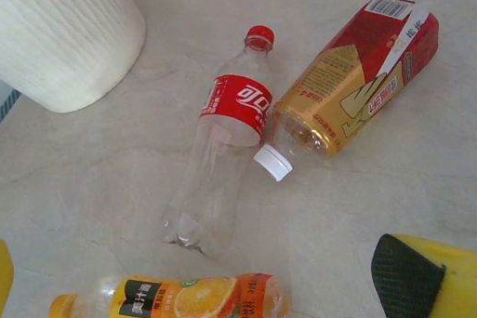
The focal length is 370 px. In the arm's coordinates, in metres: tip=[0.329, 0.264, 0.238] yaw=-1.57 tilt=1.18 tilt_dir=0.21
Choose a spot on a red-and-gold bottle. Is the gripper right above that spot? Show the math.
Red-and-gold bottle: pixel (358, 80)
Where the gripper would land: below the image
Error right in the image ≈ 0.069 m
Error up in the image ≈ 0.170 m
Image right, in the arm's axes = (cos(yaw), sin(yaw)) = (cos(-1.57), sin(-1.57)) = (0.001, -1.000)
Image up, in the arm's axes = (-sin(yaw), cos(yaw)) = (1.000, 0.001)
Move = error right · image right + error up · image up = 0.069 · (0.001, -1.000) + 0.170 · (1.000, 0.001) = (0.170, -0.069) m
Goal = tip + move = (0.329, 0.264) + (0.170, -0.069) = (0.499, 0.195) m
Distance to move = √(0.170² + (-0.069)²) = 0.183 m
Lined up (within 0.02 m)? 0.183 ≥ 0.02, so no
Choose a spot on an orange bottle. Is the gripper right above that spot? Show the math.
Orange bottle: pixel (191, 311)
Where the gripper would land: below the image
Error right in the image ≈ -0.081 m
Error up in the image ≈ 0.021 m
Image right, in the arm's axes = (cos(yaw), sin(yaw)) = (cos(-1.57), sin(-1.57)) = (0.001, -1.000)
Image up, in the arm's axes = (-sin(yaw), cos(yaw)) = (1.000, 0.001)
Move = error right · image right + error up · image up = -0.081 · (0.001, -1.000) + 0.021 · (1.000, 0.001) = (0.021, 0.081) m
Goal = tip + move = (0.329, 0.264) + (0.021, 0.081) = (0.350, 0.345) m
Distance to move = √(0.021² + 0.081²) = 0.084 m
Lined up (within 0.02 m)? 0.084 ≥ 0.02, so no
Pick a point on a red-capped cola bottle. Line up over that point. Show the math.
Red-capped cola bottle: pixel (228, 145)
Where the gripper would land: below the image
Error right in the image ≈ -0.047 m
Error up in the image ≈ 0.153 m
Image right, in the arm's axes = (cos(yaw), sin(yaw)) = (cos(-1.57), sin(-1.57)) = (0.001, -1.000)
Image up, in the arm's axes = (-sin(yaw), cos(yaw)) = (1.000, 0.001)
Move = error right · image right + error up · image up = -0.047 · (0.001, -1.000) + 0.153 · (1.000, 0.001) = (0.153, 0.047) m
Goal = tip + move = (0.329, 0.264) + (0.153, 0.047) = (0.482, 0.311) m
Distance to move = √(0.153² + 0.047²) = 0.160 m
Lined up to begin with (within 0.02 m)? 0.160 ≥ 0.02, so no
